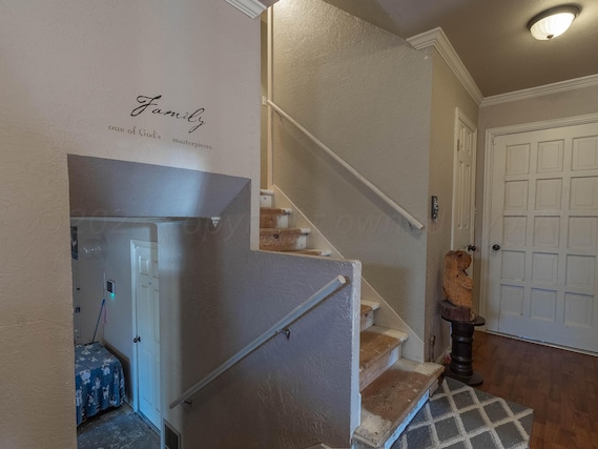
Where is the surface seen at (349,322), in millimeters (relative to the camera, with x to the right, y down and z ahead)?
(228, 438, 1307)

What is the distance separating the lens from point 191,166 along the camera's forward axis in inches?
58.1

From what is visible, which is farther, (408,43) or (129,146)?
(408,43)

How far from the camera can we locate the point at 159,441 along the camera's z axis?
3224mm

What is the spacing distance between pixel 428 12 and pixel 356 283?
1.68 metres

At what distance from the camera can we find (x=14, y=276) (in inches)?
40.4

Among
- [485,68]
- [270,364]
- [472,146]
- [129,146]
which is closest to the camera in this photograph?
[129,146]

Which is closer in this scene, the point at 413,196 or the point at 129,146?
the point at 129,146

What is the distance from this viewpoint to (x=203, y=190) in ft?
5.49

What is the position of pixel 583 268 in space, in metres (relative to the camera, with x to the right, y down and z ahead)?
(2.59, 0.40, 2.59)

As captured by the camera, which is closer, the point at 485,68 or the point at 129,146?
the point at 129,146

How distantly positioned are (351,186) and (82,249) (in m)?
3.75

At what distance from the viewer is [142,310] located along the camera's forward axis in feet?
10.6

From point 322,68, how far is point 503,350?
3035 mm

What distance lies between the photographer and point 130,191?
4.84 feet

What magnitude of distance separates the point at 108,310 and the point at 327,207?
3298 millimetres

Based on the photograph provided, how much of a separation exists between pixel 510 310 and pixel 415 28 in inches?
109

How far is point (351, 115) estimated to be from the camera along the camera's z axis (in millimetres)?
2321

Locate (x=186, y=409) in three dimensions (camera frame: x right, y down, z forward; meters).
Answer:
(-0.94, 1.55, 2.49)

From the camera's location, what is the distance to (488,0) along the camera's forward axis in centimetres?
162

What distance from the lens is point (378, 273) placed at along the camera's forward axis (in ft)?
7.22

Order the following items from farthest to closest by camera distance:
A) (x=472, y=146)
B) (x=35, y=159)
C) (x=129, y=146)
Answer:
(x=472, y=146) → (x=129, y=146) → (x=35, y=159)

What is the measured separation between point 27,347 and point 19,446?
342 mm
